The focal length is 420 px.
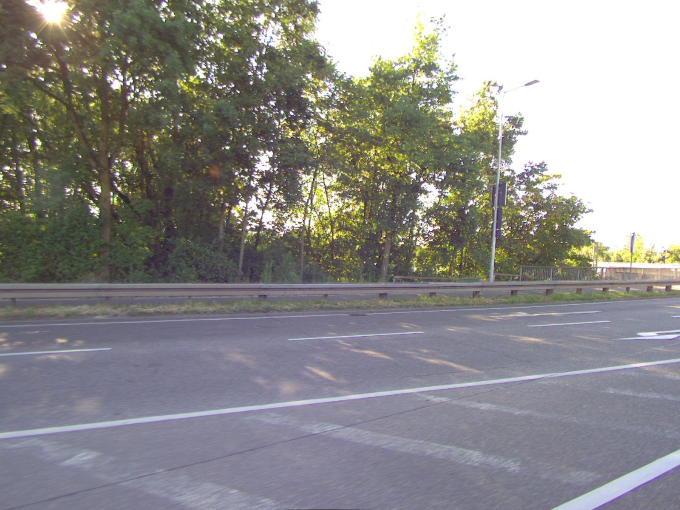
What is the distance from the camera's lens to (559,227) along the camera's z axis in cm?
2261

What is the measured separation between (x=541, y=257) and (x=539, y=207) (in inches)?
115

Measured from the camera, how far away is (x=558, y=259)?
2584 centimetres

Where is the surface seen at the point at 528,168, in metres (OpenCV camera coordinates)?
(9.19, -4.03, 20.72)

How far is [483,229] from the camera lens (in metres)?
21.3

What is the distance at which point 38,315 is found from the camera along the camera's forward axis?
9.22m

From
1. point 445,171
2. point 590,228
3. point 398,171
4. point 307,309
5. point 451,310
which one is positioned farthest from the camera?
point 590,228

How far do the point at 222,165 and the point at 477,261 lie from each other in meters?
13.7

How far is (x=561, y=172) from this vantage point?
2464 centimetres

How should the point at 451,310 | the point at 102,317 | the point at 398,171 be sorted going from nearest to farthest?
the point at 102,317, the point at 451,310, the point at 398,171

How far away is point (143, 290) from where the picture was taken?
10431 mm

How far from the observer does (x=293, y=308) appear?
38.1 feet

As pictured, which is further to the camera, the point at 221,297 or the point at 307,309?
the point at 221,297

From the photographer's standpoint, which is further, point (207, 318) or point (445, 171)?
point (445, 171)

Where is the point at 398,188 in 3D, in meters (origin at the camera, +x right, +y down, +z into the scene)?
(2.31, -2.57, 16.80)

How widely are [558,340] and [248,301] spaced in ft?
24.6

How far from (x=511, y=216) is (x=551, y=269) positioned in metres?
3.47

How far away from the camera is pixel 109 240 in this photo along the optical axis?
13.4 meters

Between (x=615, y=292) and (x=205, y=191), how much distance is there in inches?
685

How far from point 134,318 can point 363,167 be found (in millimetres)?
11280

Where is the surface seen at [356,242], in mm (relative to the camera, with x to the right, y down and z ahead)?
(753, -563, 19102)

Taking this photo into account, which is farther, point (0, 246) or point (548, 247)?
point (548, 247)

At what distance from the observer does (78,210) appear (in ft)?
41.1
